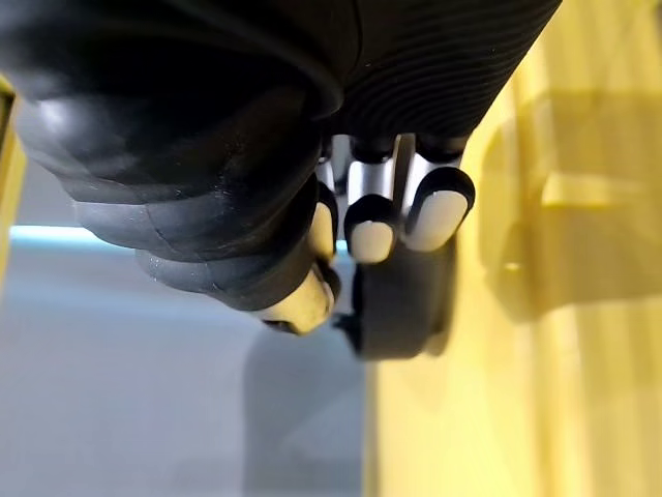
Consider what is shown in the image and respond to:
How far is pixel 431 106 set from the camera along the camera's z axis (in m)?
0.08

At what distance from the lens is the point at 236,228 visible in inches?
2.37

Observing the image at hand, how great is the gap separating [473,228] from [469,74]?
0.466 ft

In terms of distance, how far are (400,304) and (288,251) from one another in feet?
0.38

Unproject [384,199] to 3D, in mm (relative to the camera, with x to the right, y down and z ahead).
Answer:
(24, -24, 119)

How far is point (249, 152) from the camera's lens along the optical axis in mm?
54

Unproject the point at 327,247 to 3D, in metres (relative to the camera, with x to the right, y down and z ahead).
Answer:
(0.002, -0.005, 0.113)

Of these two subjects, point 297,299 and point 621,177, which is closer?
point 297,299

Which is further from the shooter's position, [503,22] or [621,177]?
[621,177]

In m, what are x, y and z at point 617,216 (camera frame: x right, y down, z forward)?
(0.155, -0.023, 0.161)

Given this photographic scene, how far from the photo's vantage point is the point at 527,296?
0.17 metres

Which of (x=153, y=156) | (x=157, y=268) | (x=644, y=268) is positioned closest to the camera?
(x=153, y=156)

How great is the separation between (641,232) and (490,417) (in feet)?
0.42

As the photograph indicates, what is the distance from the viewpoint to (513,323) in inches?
7.04

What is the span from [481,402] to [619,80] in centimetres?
20.1

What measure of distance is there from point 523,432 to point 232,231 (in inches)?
7.76

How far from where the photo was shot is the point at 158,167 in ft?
0.16

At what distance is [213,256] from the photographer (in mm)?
68

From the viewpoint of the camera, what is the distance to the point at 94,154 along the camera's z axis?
48 millimetres

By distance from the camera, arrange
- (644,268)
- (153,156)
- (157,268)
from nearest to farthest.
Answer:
(153,156), (157,268), (644,268)

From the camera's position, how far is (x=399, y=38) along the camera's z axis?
62 mm

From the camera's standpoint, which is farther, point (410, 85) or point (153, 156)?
point (410, 85)

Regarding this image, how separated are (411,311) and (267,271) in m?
0.12
